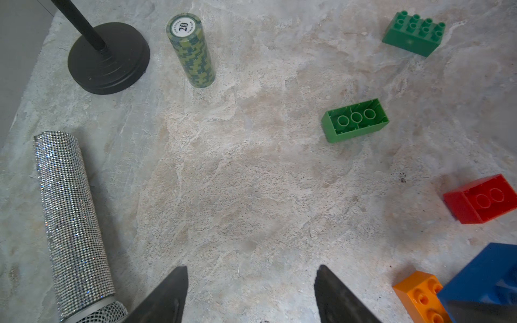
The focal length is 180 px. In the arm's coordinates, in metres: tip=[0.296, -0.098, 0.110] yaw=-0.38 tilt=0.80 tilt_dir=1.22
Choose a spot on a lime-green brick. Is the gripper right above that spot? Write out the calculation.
Lime-green brick: at (354, 120)
Going straight down, the gripper lands at: (254, 253)
Gap right in the image ≈ 0.120 m
Gap up in the image ≈ 0.135 m
Image right, in the arm's axes = (cos(yaw), sin(yaw)) = (cos(-0.38), sin(-0.38)) = (0.929, -0.371)
Image up, in the arm's axes = (-sin(yaw), cos(yaw)) = (0.371, 0.929)
Move = gap right × image right + gap up × image up = 0.120 × (0.929, -0.371) + 0.135 × (0.371, 0.929) = (0.162, 0.081) m
Goal = tip + move = (0.296, -0.098) + (0.162, 0.081) = (0.458, -0.017) m
Length of the move = √(0.162² + 0.081²) = 0.181 m
Lined up (within 0.02 m)? 0.181 ≥ 0.02, so no
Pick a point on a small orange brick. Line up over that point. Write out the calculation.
Small orange brick: at (417, 290)
Going straight down, the gripper lands at: (254, 253)
Gap right in the image ≈ 0.147 m
Gap up in the image ≈ -0.028 m
Image right, in the arm's axes = (cos(yaw), sin(yaw)) = (cos(-0.38), sin(-0.38)) = (0.929, -0.371)
Image up, in the arm's axes = (-sin(yaw), cos(yaw)) = (0.371, 0.929)
Move = gap right × image right + gap up × image up = 0.147 × (0.929, -0.371) + (-0.028) × (0.371, 0.929) = (0.126, -0.081) m
Goal = tip + move = (0.296, -0.098) + (0.126, -0.081) = (0.422, -0.179) m
Length of the move = √(0.126² + (-0.081)²) = 0.150 m
Lined up already (within 0.02 m)? 0.150 ≥ 0.02, so no
